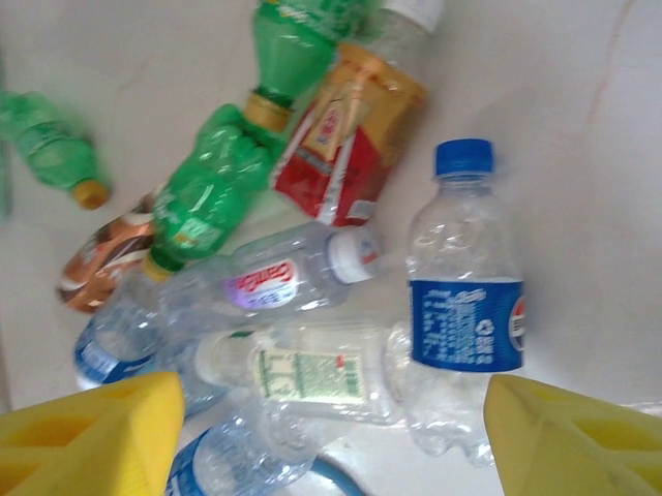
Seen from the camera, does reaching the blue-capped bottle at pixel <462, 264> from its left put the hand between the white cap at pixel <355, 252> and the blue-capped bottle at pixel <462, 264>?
Yes.
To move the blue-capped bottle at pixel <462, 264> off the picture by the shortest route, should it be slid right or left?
Right.
